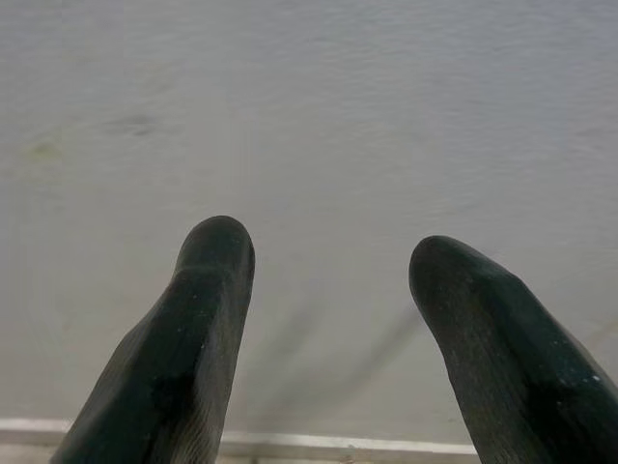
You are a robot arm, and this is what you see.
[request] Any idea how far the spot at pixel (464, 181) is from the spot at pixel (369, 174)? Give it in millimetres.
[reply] Around 71 millimetres.
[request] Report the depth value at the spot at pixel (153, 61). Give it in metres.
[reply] Around 0.229 metres.
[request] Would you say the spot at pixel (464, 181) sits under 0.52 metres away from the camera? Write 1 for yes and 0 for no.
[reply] 1
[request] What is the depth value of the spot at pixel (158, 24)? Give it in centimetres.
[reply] Around 21.5 centimetres.
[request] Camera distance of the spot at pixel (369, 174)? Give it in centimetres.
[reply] Around 28.4 centimetres.
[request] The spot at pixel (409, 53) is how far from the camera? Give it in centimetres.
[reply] Around 22.3 centimetres.
